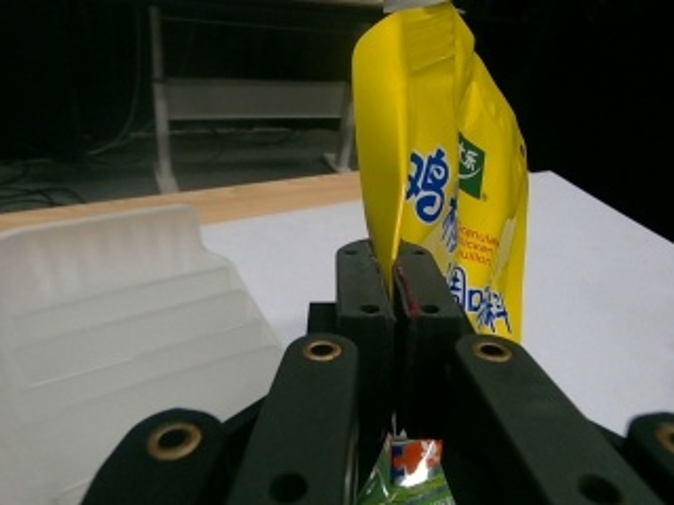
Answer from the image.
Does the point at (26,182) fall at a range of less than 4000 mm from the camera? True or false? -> True
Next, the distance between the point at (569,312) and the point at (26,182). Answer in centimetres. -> Approximately 171 cm
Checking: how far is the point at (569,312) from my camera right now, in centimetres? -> Approximately 42 cm
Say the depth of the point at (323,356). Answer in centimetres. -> Approximately 7 cm
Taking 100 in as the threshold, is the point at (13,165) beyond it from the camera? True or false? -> False
